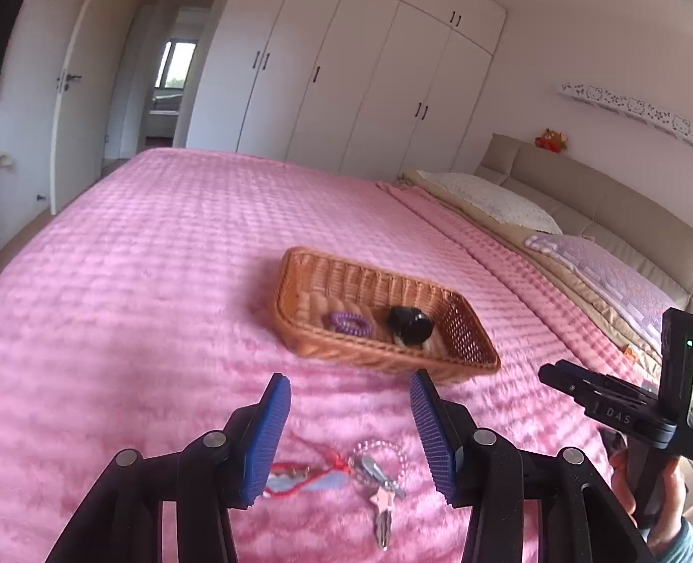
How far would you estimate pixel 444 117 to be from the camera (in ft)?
7.141

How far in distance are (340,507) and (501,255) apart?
1.002 meters

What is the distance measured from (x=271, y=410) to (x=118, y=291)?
353mm

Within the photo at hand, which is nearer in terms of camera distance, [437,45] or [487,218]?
[487,218]

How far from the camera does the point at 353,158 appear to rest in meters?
2.171

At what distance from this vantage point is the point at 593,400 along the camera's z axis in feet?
0.526

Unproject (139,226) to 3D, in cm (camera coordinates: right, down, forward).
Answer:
(-37.7, -10.7, 47.0)

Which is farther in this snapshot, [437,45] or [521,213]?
[437,45]

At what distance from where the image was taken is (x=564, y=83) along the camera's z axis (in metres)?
1.352

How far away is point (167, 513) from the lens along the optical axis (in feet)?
0.453

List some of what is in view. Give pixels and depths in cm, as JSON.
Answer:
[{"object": "wicker basket", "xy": [300, 342], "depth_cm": 31.2}, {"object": "pink bedspread", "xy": [125, 282], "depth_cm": 33.5}]

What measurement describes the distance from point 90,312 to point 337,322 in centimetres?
30.6

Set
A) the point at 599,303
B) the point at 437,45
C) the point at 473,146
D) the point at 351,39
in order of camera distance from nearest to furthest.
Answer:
the point at 599,303
the point at 351,39
the point at 437,45
the point at 473,146

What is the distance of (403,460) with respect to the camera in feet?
0.836

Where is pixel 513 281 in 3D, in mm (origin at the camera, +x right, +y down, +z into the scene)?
(496, -6, 826)

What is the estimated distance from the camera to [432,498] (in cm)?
22.2

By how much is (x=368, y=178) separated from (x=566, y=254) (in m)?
1.701

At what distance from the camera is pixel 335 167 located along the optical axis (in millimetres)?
2171
